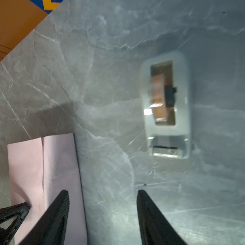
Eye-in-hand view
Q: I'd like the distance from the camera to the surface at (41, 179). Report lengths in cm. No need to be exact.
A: 21 cm
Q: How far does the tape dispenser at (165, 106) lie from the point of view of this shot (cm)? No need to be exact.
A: 15 cm
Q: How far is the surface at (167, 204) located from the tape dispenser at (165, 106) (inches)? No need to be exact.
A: 5 in
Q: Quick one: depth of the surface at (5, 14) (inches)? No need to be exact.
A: 12 in
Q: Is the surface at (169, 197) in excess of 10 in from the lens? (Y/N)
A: N
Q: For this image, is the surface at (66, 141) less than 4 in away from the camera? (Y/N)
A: N
